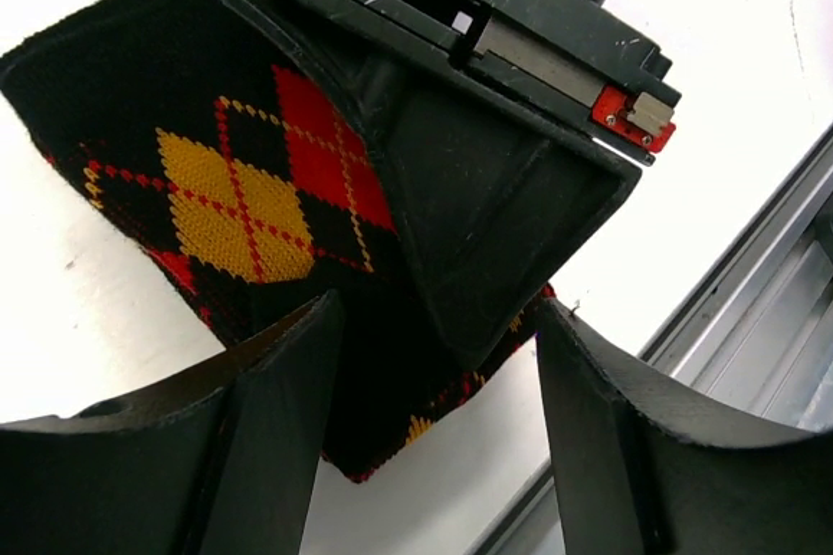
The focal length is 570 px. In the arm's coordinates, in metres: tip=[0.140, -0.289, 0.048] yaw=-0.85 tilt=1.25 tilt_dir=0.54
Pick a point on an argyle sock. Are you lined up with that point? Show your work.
Argyle sock: pixel (164, 108)
Going straight down, the gripper lands at: (428, 310)
Error right in the picture ~ -0.072 m
Error up in the picture ~ 0.053 m
Picture right, in the arm's axes = (cos(yaw), sin(yaw)) = (cos(-0.85), sin(-0.85)) = (0.660, -0.751)
Picture up, in the arm's axes = (-sin(yaw), cos(yaw)) = (0.751, 0.660)
Move = error right * picture right + error up * picture up = -0.072 * (0.660, -0.751) + 0.053 * (0.751, 0.660) = (-0.008, 0.089) m
Goal = tip + move = (0.140, -0.289) + (-0.008, 0.089) = (0.132, -0.200) m
Distance to move = sqrt((-0.008)**2 + 0.089**2) = 0.089 m
Lined up (within 0.02 m)? 0.089 >= 0.02, so no
